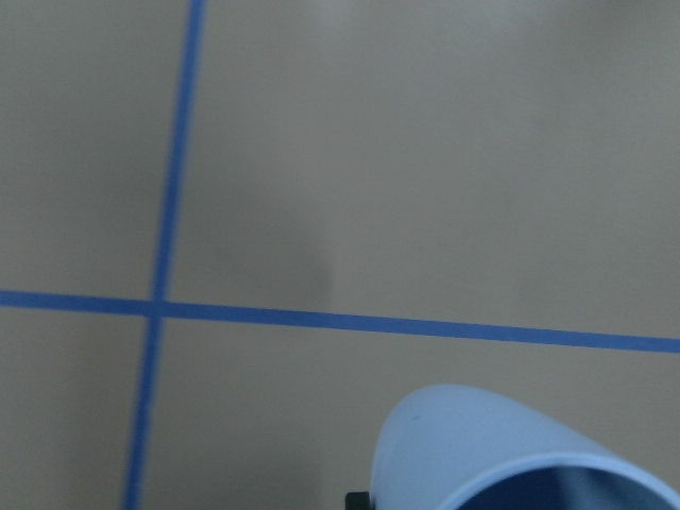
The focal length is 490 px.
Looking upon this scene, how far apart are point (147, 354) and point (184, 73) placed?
0.181m

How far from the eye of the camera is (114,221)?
1.030ft

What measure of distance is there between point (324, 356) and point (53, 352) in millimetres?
169

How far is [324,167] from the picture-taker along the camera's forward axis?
32.8 centimetres

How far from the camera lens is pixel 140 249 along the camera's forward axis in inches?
12.38

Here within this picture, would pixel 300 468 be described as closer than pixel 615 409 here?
Yes

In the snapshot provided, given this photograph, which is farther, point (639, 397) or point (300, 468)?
point (639, 397)

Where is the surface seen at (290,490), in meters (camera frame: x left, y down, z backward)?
(0.032, 0.150, -0.319)

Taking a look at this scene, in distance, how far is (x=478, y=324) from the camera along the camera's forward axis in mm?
337

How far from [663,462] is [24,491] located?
426mm

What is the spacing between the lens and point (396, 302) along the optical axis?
0.330m

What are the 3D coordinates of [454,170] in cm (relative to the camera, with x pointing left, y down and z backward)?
(-7.7, -6.0, -33.7)

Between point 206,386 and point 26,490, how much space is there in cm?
12.6

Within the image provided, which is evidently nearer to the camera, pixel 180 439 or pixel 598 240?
pixel 180 439

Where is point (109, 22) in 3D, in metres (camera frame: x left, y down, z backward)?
(0.149, -0.152, -0.318)

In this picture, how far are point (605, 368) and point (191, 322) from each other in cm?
28.4

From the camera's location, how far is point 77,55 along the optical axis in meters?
0.315

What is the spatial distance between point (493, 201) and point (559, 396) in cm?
14.3

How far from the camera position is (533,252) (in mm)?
341

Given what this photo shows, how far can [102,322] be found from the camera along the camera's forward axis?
0.308m

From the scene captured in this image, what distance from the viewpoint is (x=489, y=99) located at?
34.1 cm
